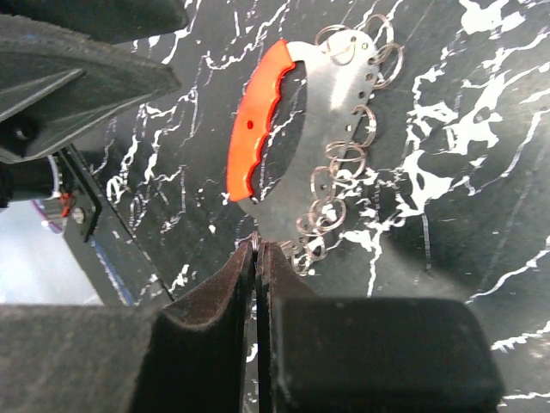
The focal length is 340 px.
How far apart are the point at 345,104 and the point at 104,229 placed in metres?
0.332

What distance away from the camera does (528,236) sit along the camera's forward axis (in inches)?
6.28

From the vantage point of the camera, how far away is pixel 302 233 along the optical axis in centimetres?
23.3

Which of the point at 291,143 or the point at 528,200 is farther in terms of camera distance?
the point at 291,143

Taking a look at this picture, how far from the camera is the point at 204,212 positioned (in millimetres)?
289

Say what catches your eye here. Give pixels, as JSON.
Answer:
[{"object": "key", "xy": [257, 238]}]

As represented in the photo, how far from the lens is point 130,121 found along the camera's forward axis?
1.104 feet

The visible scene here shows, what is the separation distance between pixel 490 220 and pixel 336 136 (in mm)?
95

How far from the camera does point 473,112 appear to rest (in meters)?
0.165

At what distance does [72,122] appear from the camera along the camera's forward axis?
0.145 metres

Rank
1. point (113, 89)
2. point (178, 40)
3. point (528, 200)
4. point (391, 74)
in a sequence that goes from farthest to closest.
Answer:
point (178, 40) → point (391, 74) → point (528, 200) → point (113, 89)

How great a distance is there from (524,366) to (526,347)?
0.034 ft

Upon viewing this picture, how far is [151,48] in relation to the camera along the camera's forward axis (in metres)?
0.301

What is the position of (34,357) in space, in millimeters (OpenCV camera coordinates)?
(-22, 14, 31)

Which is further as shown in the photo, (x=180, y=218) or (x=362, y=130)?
(x=180, y=218)

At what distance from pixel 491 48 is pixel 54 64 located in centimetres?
18.6

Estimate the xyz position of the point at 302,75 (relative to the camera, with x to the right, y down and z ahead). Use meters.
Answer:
(0.018, -0.087, 0.218)

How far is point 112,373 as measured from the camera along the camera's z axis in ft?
0.098
